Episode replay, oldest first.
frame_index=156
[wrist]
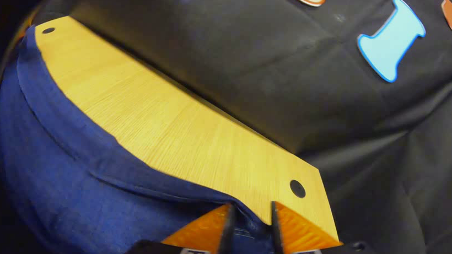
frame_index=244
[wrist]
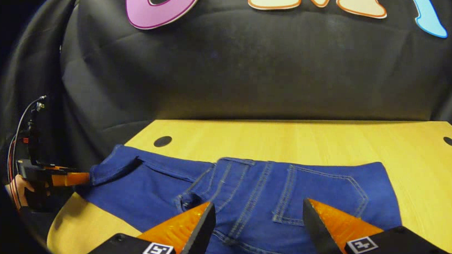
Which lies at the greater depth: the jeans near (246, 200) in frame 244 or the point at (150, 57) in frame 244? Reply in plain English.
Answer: Of the jeans near (246, 200) in frame 244 and the point at (150, 57) in frame 244, the one with the larger depth is the point at (150, 57) in frame 244.
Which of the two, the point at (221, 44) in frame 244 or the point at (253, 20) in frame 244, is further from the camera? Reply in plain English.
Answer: Of the point at (221, 44) in frame 244 and the point at (253, 20) in frame 244, the more distant from the viewpoint is the point at (221, 44) in frame 244.
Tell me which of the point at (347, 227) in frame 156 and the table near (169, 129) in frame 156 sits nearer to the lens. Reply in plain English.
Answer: In the depth comparison of the point at (347, 227) in frame 156 and the table near (169, 129) in frame 156, the closer one is the table near (169, 129) in frame 156.
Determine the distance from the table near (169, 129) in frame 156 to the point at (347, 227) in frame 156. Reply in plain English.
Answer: The distance of the table near (169, 129) in frame 156 from the point at (347, 227) in frame 156 is about 78.7 centimetres.
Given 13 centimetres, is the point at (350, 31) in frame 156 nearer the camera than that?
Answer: Nope.
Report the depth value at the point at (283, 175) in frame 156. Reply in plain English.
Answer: The distance from the camera to the point at (283, 175) in frame 156 is 39.3 centimetres.
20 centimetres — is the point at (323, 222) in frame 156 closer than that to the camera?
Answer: Nope.
